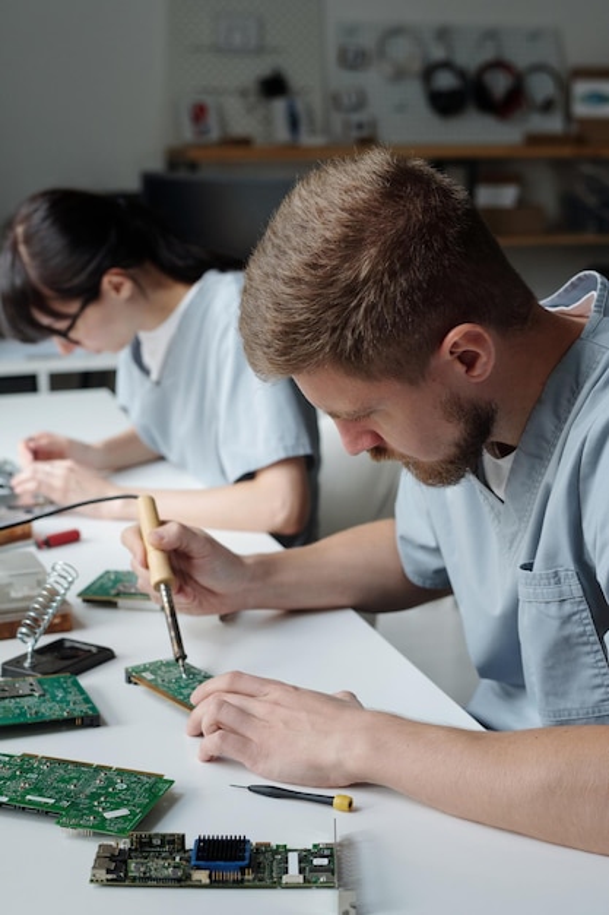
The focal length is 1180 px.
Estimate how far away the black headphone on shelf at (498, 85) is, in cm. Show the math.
Edge pixels: (500, 58), (500, 118)
Physical size ~ 26.1 cm
Apparent size = 118 - 58 = 60 px
Depth = focal length * physical size / apparent size = 1180 * 26.1 / 60 = 513.3 cm
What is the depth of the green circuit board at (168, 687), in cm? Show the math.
Edge pixels: (125, 674), (192, 706)
Physical size ~ 7.7 cm
Apparent size = sqrt((192 - 125)**2 + (706 - 674)**2) = 74 px
Depth = focal length * physical size / apparent size = 1180 * 7.7 / 74 = 122.8 cm
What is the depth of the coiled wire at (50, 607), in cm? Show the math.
Edge pixels: (75, 568), (24, 665)
Physical size ~ 12.5 cm
Apparent size = sqrt((75 - 24)**2 + (665 - 568)**2) = 110 px
Depth = focal length * physical size / apparent size = 1180 * 12.5 / 110 = 134.1 cm
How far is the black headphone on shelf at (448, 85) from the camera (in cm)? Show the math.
Edge pixels: (445, 59), (445, 118)
Physical size ~ 25.0 cm
Apparent size = 118 - 59 = 59 px
Depth = focal length * physical size / apparent size = 1180 * 25.0 / 59 = 500.0 cm
